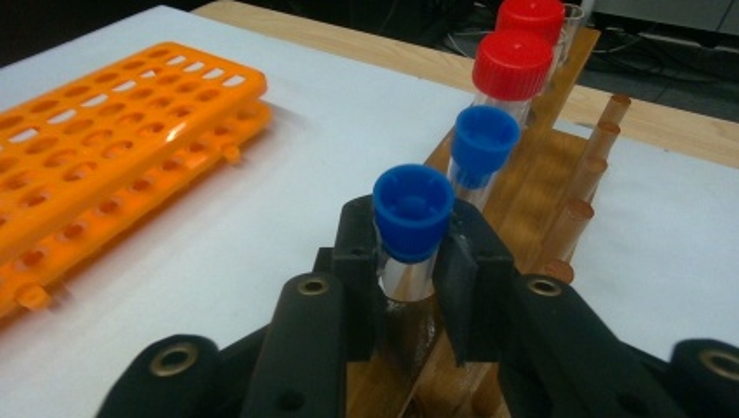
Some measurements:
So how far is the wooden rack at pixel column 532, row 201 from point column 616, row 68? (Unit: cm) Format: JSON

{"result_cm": 170.3}

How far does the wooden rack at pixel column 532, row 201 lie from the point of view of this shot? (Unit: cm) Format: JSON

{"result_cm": 22.2}

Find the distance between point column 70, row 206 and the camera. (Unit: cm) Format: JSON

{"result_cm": 19.4}

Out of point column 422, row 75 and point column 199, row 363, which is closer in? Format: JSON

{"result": "point column 199, row 363"}

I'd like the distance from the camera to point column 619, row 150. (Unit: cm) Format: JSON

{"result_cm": 27.0}

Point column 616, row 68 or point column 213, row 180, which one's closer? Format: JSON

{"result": "point column 213, row 180"}

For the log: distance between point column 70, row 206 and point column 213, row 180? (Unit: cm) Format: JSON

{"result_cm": 8.9}

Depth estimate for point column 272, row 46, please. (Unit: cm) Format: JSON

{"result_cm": 41.0}

